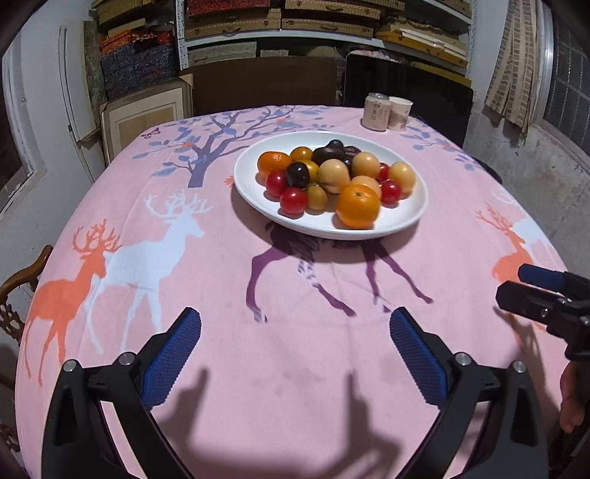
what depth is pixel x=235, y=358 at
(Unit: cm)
Roughly 15.8cm.
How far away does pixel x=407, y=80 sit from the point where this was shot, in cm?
Estimated at 103.5cm.
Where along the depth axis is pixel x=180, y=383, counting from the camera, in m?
About 0.137m from the camera.
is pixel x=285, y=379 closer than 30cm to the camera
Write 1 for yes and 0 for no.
1
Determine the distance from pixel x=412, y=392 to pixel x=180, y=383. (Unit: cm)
approx 18.0cm
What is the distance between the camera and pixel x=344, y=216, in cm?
23.2cm from the camera.
